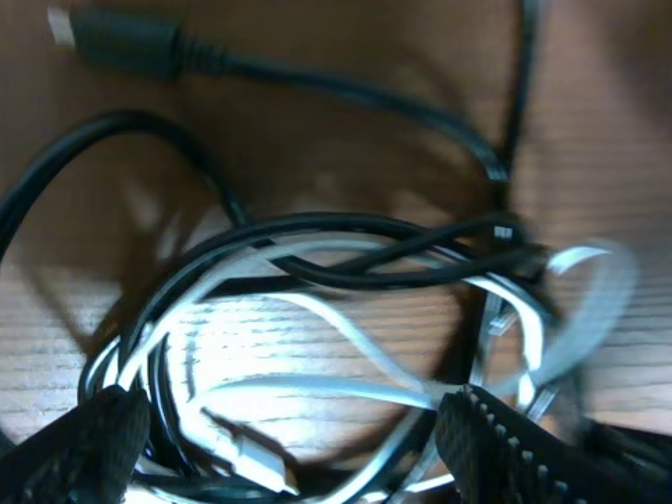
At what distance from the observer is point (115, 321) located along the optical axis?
0.117 meters

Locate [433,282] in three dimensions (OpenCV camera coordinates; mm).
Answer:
(27, 8, 130)

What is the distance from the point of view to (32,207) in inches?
4.04

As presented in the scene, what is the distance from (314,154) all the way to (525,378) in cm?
10.6

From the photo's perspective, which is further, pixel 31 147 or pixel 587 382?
pixel 587 382

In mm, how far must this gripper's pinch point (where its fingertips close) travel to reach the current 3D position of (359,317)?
48

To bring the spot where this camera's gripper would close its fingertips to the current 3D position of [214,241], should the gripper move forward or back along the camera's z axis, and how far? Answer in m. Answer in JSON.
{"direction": "forward", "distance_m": 0.019}

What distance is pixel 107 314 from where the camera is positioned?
116mm

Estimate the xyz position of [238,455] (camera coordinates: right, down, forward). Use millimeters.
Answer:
(-30, 62, 136)

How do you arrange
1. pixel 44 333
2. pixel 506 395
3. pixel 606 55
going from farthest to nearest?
pixel 506 395 → pixel 606 55 → pixel 44 333

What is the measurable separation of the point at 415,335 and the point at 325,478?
0.190 feet

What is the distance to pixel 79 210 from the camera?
106mm

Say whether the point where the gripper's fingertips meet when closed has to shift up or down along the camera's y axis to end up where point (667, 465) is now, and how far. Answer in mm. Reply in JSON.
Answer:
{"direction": "down", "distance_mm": 23}

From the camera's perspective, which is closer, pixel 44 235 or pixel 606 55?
pixel 44 235

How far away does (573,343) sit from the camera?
165mm

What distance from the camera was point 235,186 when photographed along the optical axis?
11.5 centimetres

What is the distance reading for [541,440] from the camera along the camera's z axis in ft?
0.243

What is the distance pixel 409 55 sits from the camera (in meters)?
0.118

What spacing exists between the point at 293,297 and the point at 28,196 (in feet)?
0.234

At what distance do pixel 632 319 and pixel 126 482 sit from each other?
17.0 cm

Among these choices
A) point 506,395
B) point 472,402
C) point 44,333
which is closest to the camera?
point 472,402

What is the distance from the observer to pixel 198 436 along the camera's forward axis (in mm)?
132

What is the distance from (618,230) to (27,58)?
6.85 inches

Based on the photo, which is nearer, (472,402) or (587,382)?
(472,402)

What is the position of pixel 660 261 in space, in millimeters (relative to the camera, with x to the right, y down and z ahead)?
(110, 3, 165)

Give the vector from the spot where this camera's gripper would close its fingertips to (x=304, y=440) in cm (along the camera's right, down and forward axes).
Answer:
(-0.1, 2.7, 5.1)

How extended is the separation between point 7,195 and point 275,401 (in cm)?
9.2
